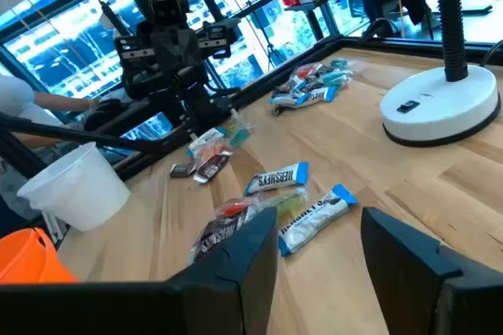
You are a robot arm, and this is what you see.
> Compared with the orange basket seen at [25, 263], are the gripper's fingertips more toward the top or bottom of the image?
Top
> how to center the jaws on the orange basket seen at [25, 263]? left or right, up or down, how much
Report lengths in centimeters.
Left by 25.9 cm and down by 12.3 cm
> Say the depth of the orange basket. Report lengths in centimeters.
27.5 cm
